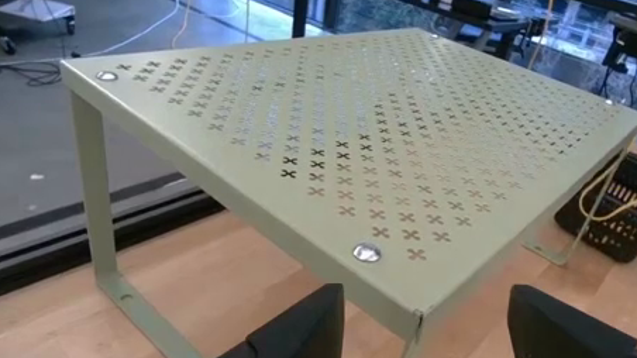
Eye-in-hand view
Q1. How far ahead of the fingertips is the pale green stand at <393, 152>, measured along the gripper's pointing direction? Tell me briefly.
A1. 4.7 inches along the approach axis.

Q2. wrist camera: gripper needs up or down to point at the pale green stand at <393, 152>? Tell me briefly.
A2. It has to go up to point at the pale green stand at <393, 152>.

